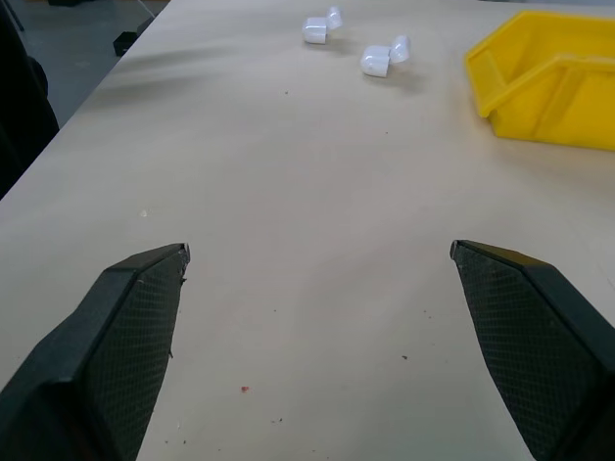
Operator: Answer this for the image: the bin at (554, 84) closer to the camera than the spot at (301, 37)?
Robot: yes
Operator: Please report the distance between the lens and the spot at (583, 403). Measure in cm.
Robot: ~6.0 cm
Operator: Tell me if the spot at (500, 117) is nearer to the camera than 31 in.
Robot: yes
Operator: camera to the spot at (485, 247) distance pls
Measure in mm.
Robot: ~94 mm
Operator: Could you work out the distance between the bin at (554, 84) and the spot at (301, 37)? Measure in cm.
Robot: ~32.8 cm
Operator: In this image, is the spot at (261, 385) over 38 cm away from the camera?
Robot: no
